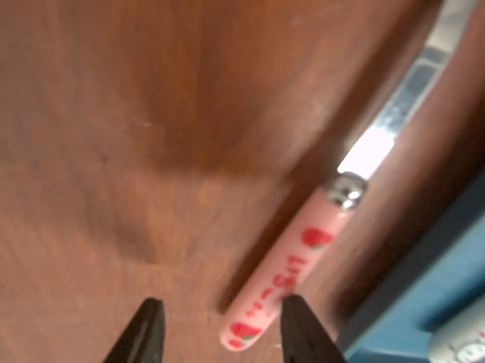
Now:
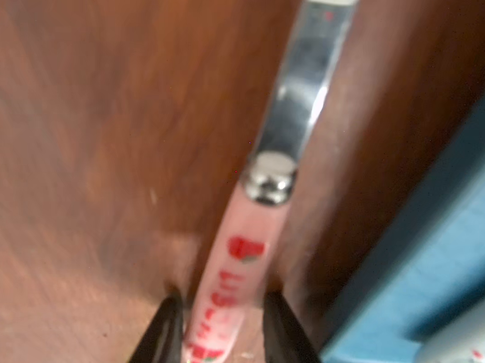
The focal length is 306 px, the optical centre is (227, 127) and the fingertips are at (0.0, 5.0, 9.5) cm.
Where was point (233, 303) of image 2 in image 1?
[291, 283]
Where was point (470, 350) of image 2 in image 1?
[477, 332]
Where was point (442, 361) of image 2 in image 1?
[453, 343]
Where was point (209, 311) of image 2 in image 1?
[266, 291]
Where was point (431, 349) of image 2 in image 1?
[443, 335]
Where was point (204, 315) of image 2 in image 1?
[260, 294]
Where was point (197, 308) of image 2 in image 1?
[251, 290]
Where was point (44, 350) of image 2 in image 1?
[99, 339]
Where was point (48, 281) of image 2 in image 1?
[134, 273]
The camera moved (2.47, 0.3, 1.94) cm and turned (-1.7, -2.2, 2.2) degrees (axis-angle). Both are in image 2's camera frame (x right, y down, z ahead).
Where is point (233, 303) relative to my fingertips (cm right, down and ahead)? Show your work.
Match in image 1: (291, 283)
Lens distortion: small
Without the rotation = (291, 283) rotated by (1.7, 2.2, -2.2) degrees = (308, 270)
Shift in x = 308 - 233 = 75 px
Pixels from centre = 308 - 227 = 81 px
Depth = (focal length * move right - pixels from centre * move ahead) / shift = (306 * 2.47 - 81 * 1.94) / 75 = (755.82 - 157.14) / 75 = 598.68 / 75 = 8.0 cm
Right of the camera: about 0.1 cm
Down from the camera: about 4.3 cm
Offset = (right, down, depth) - fingertips = (0.1, 4.3, 8.0) - (0.0, 5.0, 9.5) = (0.1, -0.7, -1.5) cm
Between the fingers? maybe
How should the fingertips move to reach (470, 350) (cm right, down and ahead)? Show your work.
Match in image 1: (477, 332)
Lens distortion: small
Without the rotation = (477, 332) rotated by (1.7, 2.2, -2.2) degrees = (500, 316)
Shift in y = 316 - 350 = -34 px
Pixels from centre = 316 - 127 = 189 px
Depth = (focal length * move down - pixels from centre * move ahead) / shift = (306 * 0.3 - 189 * 1.94) / (-34) = (91.8 - 366.66) / (-34) = -274.86 / (-34) = 8.1 cm
Right of the camera: about 6.5 cm
Down from the camera: about 5.6 cm
Offset = (right, down, depth) - fingertips = (6.5, 5.6, 8.1) - (0.0, 5.0, 9.5) = (6.5, 0.6, -1.4) cm
Between the fingers? no
